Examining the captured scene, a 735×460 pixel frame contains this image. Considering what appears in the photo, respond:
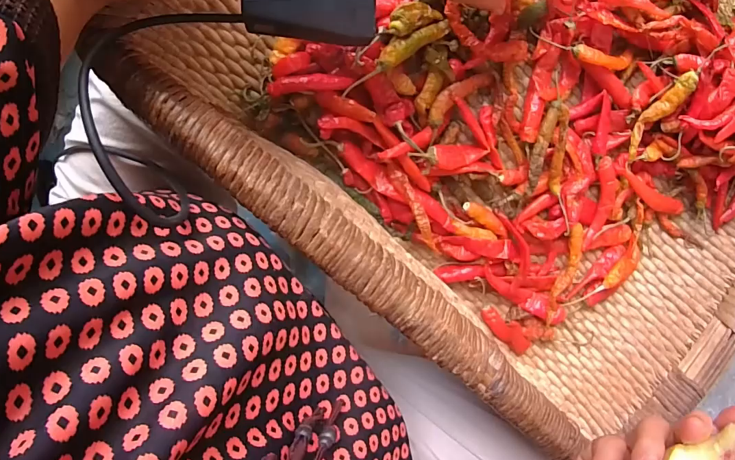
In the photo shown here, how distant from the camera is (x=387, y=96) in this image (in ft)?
0.960

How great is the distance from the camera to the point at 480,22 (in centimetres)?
30.4

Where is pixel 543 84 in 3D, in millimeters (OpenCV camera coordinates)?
(145, -117, 310)

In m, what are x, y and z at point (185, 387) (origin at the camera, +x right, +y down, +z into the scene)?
(-0.066, 0.058, 0.136)

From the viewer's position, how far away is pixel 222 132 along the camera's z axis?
221 millimetres

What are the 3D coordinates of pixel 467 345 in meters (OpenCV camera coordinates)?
(0.062, 0.073, 0.252)

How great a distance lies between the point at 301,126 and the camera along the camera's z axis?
1.037 ft

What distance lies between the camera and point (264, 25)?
0.198 m

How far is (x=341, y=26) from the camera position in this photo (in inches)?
7.77

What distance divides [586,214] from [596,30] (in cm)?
16.1

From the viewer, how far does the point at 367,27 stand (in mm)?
199

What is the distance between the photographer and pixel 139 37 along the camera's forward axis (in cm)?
23.3

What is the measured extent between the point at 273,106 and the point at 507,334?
0.271 m

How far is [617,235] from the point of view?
338mm
